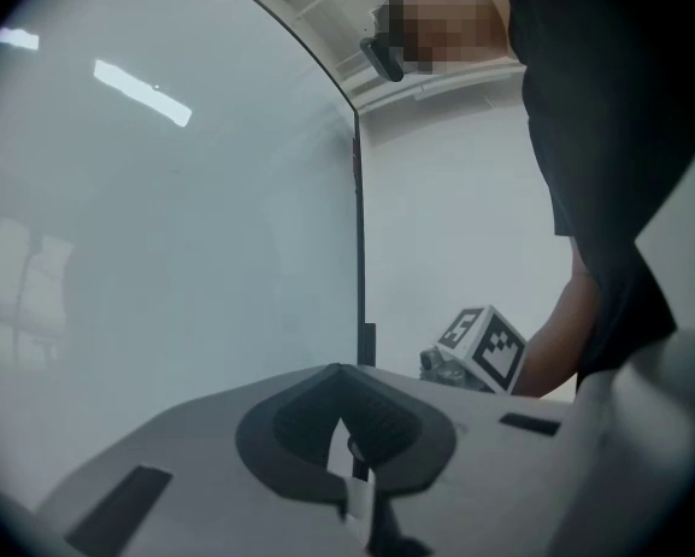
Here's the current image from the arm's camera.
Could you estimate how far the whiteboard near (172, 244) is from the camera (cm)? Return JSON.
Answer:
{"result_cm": 9}
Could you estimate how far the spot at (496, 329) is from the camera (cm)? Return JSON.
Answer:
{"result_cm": 13}
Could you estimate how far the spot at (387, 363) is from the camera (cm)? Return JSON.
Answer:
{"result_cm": 94}
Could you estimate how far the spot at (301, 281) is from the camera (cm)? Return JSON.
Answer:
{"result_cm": 19}
